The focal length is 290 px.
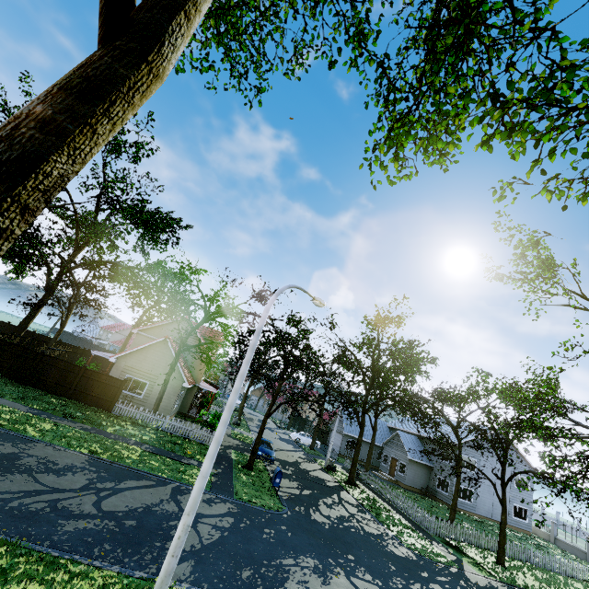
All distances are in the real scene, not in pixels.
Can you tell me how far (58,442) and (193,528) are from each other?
8087 mm

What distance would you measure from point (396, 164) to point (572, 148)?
6514 millimetres

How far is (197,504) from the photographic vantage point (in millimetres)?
6938

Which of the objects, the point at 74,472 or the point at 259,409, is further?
the point at 259,409

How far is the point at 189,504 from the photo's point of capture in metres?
6.89

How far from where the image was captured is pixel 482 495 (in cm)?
3172

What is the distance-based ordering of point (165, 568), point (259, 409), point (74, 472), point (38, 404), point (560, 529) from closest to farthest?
point (165, 568) < point (74, 472) < point (38, 404) < point (560, 529) < point (259, 409)

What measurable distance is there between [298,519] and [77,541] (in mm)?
10141

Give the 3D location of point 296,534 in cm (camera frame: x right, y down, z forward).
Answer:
(10, 1054, 1295)

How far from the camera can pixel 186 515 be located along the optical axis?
680 centimetres

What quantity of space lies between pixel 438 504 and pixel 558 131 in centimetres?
3718

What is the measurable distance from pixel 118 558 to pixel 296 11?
20844 mm

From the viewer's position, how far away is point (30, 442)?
1281 centimetres

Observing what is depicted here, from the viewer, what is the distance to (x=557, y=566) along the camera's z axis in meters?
22.2

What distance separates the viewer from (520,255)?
48.4 ft

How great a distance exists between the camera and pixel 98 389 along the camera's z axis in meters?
21.3

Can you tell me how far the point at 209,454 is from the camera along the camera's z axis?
285 inches

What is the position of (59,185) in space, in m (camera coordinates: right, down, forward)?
(-3.30, -1.53, 4.13)

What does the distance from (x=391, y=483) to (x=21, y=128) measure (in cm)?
4144

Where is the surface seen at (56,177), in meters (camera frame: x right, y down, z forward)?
(-3.28, -1.62, 4.06)

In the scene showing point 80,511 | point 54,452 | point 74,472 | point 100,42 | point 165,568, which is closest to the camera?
point 100,42

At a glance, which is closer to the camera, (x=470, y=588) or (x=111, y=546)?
(x=111, y=546)

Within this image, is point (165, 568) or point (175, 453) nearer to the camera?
point (165, 568)
